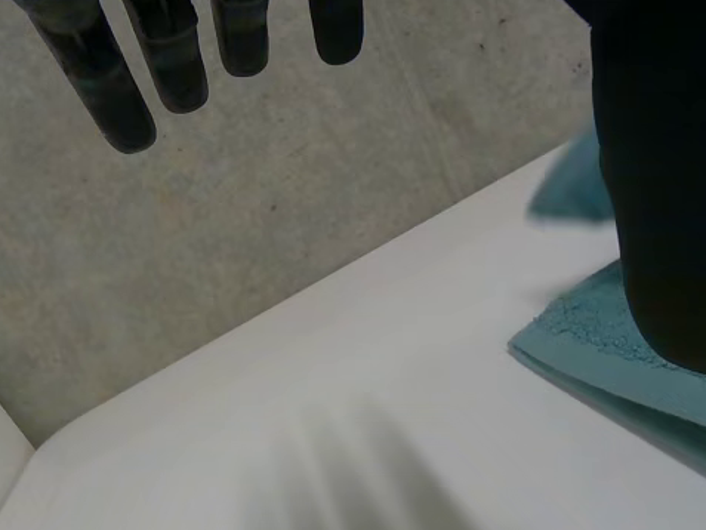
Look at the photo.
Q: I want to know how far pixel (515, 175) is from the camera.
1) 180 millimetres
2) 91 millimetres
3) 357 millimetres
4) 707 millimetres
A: 4)
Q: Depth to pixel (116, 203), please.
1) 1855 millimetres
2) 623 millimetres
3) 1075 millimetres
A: 2)
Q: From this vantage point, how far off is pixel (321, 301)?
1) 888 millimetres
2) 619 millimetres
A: 2)
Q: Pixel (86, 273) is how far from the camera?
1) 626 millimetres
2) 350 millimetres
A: 1)
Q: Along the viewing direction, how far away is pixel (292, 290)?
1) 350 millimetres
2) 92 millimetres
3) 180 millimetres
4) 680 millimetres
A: 4)
